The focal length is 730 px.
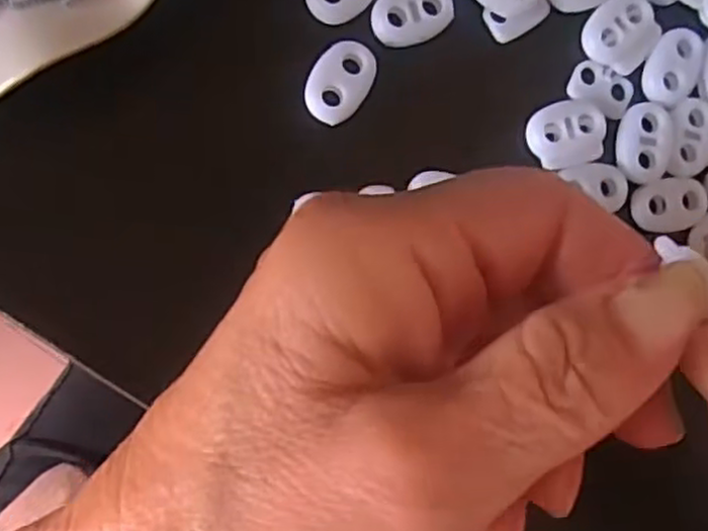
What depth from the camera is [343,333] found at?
0.353ft

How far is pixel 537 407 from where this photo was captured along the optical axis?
10.5 cm

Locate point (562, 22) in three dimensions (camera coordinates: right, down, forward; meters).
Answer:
(0.059, -0.069, 0.209)

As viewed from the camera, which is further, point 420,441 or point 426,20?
point 426,20

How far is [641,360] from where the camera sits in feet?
0.38

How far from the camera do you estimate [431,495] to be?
0.10m

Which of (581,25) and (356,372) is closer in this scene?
(356,372)

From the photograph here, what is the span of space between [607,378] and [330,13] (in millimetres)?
129

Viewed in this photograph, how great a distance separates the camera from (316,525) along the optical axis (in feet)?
0.32

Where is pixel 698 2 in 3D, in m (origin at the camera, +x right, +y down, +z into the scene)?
(0.098, -0.075, 0.209)

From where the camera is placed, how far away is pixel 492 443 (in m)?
0.10

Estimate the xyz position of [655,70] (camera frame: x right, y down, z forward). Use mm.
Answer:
(86, -56, 209)

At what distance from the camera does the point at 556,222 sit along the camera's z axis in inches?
5.05

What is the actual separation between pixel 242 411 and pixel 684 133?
6.35 inches

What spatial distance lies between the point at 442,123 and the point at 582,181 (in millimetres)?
42

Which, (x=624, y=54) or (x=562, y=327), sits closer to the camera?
(x=562, y=327)

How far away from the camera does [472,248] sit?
119mm

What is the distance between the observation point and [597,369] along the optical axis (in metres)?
0.11

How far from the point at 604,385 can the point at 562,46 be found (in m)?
0.13

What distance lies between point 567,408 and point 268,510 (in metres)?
0.05
